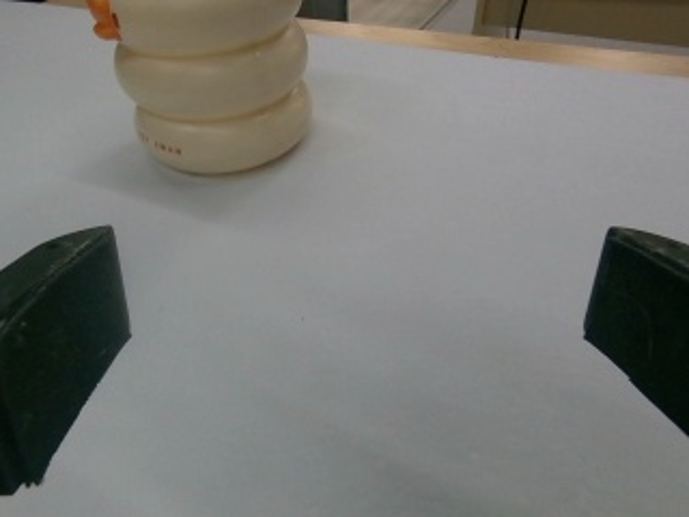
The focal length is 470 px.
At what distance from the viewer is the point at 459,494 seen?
13.0 cm

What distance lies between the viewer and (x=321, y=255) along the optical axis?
0.207 metres

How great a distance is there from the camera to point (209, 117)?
0.755 feet

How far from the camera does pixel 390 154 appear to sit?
26.7cm

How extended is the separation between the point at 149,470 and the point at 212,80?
0.549 ft

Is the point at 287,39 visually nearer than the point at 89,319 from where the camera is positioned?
No

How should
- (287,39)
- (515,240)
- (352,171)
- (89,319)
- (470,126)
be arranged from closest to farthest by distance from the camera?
1. (89,319)
2. (515,240)
3. (287,39)
4. (352,171)
5. (470,126)

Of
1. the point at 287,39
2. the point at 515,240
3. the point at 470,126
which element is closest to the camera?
the point at 515,240

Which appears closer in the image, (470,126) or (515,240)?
(515,240)

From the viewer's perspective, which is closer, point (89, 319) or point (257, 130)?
point (89, 319)

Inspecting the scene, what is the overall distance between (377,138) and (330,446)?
19.0 centimetres

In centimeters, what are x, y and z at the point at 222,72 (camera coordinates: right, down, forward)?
(-5.7, -8.7, 21.7)

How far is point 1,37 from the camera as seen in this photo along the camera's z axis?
44.8cm

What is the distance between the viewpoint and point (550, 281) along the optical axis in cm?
18.6

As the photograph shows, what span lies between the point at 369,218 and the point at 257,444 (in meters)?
0.117

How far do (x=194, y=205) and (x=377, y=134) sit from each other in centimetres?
11.8

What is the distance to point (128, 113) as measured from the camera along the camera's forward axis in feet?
1.074

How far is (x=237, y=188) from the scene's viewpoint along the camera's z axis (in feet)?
0.819

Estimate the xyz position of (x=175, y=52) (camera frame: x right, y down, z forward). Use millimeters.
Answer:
(-76, -93, 208)

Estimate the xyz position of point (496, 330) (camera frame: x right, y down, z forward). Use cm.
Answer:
(5.5, 2.6, 17.1)

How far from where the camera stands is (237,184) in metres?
0.252

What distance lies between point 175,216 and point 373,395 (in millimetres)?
141

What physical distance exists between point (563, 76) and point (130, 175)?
0.298 meters
